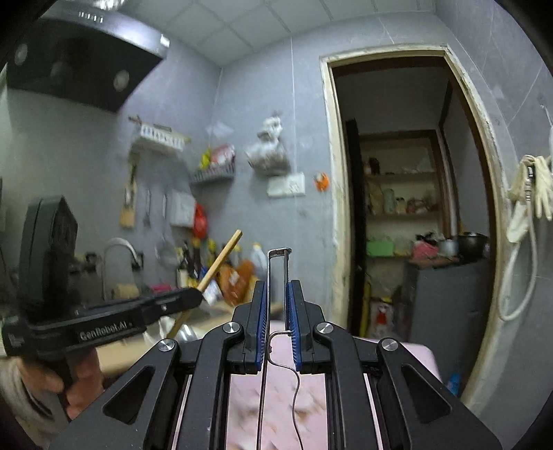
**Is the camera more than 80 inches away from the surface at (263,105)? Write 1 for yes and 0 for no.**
0

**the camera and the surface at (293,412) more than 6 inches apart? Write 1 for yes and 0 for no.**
1

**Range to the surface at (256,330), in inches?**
About 3.1 inches from the camera.

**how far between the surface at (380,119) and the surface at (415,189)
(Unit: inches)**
I'd say 31.0 inches.

